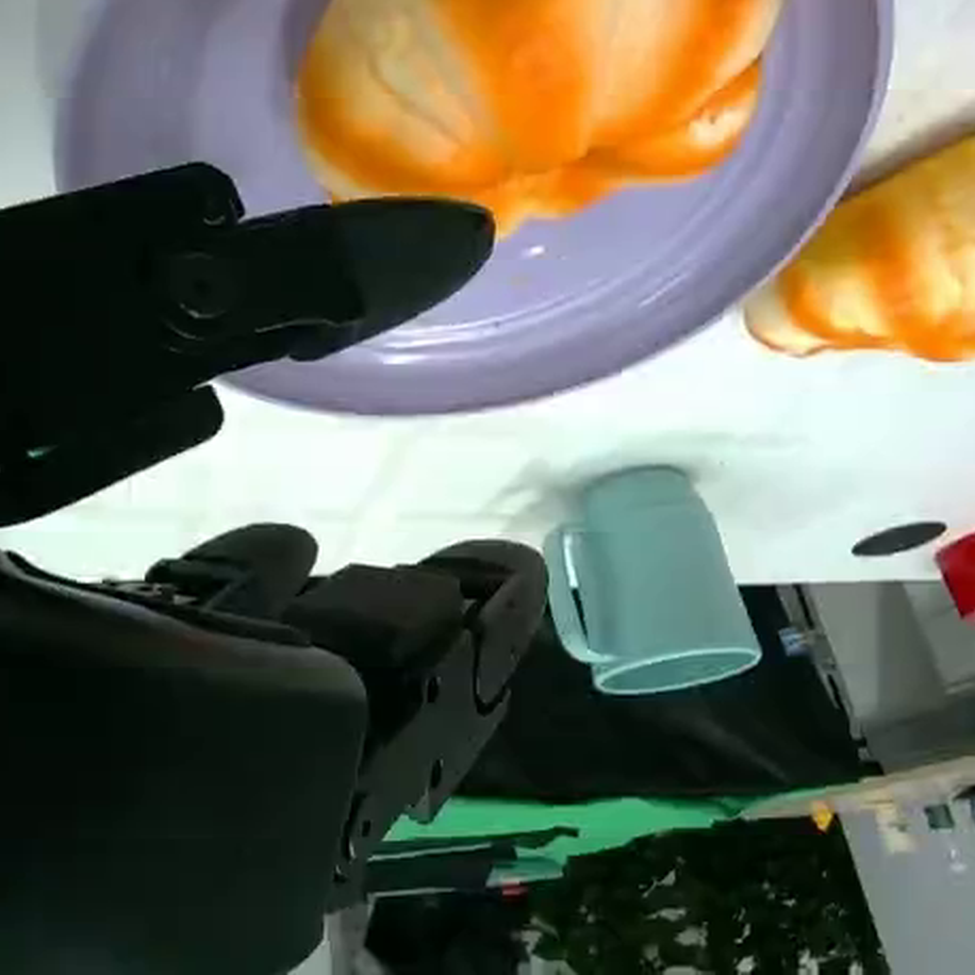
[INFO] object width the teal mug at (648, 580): 0.088 meters.
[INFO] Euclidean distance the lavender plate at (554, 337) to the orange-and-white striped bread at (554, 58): 0.141 meters.
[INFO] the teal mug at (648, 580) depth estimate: 0.379 meters.
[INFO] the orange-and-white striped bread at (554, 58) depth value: 0.142 meters.
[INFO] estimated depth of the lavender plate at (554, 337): 0.278 meters.
